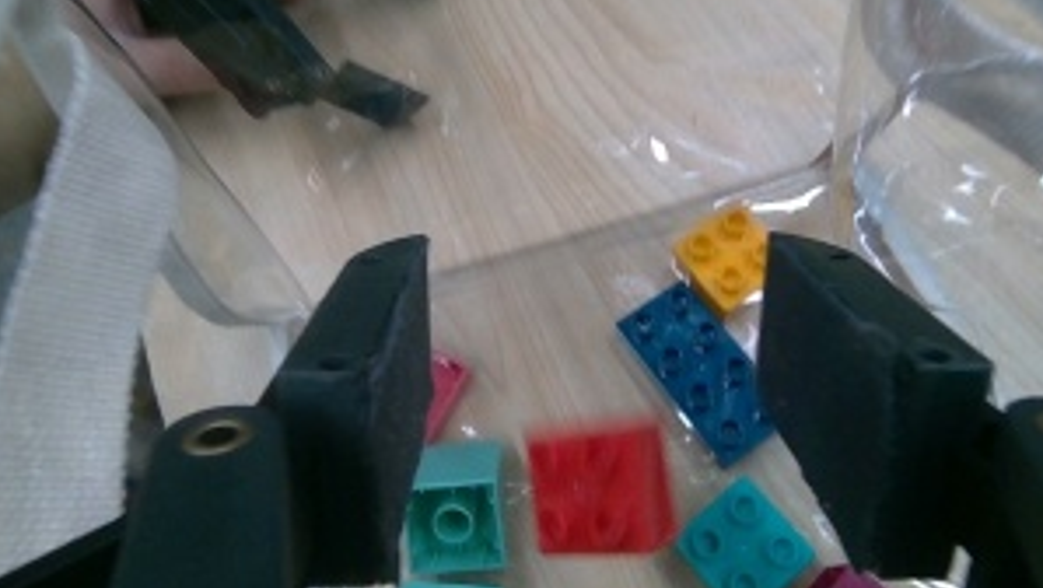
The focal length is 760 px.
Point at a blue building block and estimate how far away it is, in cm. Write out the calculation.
Pixel: (694, 358)
Edge pixels: (650, 302), (759, 443)
Size in the image = sqrt((759 - 650)^2 + (443 - 302)^2) = 178 px
True size: about 6.2 cm
Depth = focal length * true size / size in the image = 760 * 6.2 / 178 = 26.5 cm
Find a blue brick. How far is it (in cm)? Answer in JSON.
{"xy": [456, 537], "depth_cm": 24.3}
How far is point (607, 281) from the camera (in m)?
0.300
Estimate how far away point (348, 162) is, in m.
0.336
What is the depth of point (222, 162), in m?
0.343
